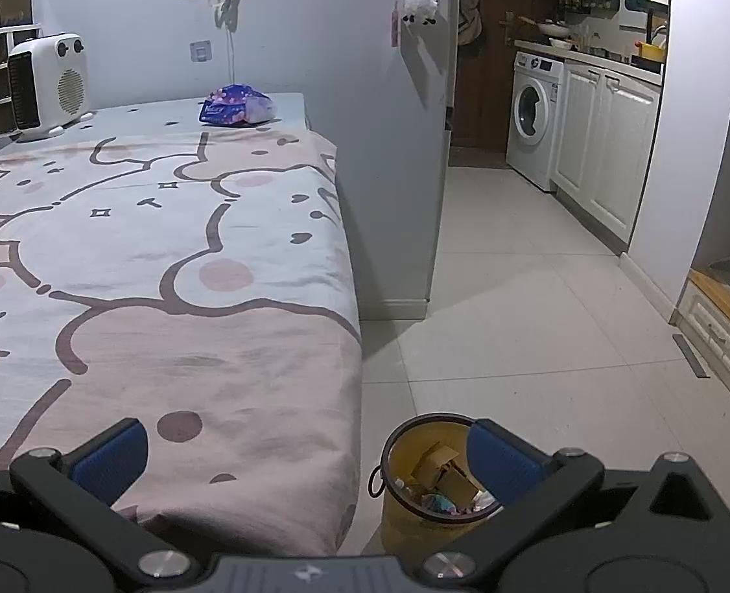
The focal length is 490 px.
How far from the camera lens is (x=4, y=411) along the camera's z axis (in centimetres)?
22.9

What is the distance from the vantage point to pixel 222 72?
1156 millimetres

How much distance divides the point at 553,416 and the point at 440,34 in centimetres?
109.7

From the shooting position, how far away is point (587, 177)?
92.78 inches

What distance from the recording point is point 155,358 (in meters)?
0.285

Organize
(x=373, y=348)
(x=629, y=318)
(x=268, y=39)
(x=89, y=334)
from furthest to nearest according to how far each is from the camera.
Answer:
(x=629, y=318) > (x=373, y=348) > (x=268, y=39) > (x=89, y=334)

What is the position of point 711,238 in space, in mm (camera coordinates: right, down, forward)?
(1357, -231, 1522)

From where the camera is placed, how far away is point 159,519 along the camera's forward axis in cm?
17.0

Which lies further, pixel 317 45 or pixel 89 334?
pixel 317 45

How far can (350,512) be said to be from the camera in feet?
0.662

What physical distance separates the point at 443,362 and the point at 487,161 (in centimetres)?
227.3

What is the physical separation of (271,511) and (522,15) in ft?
12.087

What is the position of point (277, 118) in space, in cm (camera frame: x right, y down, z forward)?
(-16.4, -35.0, 89.4)

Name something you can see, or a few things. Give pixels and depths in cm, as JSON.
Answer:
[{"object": "bed", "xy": [126, 254], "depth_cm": 40.1}]

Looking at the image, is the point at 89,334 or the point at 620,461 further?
the point at 620,461

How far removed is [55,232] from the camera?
43.9 centimetres

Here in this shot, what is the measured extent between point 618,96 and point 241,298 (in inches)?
90.17

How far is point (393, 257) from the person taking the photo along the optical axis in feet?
5.013
